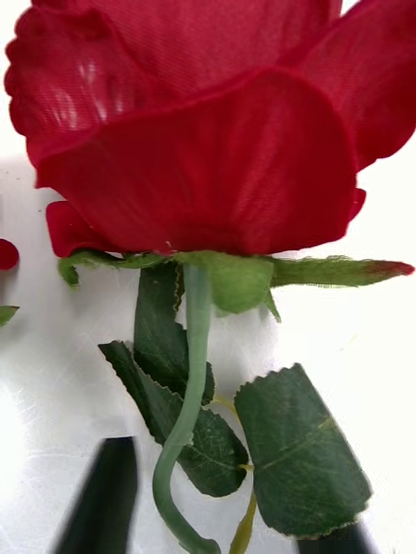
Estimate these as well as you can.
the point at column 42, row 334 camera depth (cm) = 11.4
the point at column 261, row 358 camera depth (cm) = 10.9
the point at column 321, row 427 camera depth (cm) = 7.2
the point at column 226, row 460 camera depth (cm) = 9.3
